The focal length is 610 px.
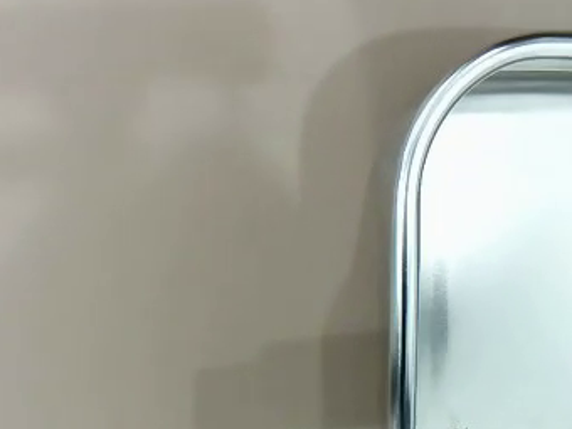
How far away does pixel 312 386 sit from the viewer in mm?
168

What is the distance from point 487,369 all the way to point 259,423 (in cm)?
6.9

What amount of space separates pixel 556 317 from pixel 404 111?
0.247 feet

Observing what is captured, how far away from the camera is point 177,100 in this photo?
0.492ft

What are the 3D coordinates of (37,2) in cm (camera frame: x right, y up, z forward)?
(-6.3, 5.6, 14.2)

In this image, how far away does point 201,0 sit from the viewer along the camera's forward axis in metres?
0.145

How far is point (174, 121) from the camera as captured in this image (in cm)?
15.1

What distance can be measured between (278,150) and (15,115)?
6.9 centimetres

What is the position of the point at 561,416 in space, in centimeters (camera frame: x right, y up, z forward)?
(8.9, -6.2, 17.4)

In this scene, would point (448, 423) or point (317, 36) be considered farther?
point (448, 423)

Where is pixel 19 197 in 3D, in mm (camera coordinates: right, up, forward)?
(-70, 6, 152)

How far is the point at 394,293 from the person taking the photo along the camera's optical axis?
149 mm

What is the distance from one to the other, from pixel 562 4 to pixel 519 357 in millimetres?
102

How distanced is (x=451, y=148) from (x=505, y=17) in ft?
0.128

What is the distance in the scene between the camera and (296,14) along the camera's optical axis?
148 mm

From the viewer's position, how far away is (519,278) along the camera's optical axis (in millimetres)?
164

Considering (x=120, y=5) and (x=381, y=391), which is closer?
(x=120, y=5)

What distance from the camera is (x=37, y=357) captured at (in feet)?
0.528

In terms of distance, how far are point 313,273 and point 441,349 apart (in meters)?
0.043

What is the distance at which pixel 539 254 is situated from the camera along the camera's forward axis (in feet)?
0.533
